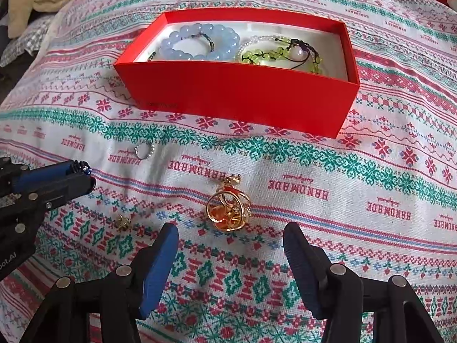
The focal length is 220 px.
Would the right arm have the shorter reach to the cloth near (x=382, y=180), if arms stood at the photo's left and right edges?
Yes.
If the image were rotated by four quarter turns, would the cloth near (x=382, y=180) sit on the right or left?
Right.
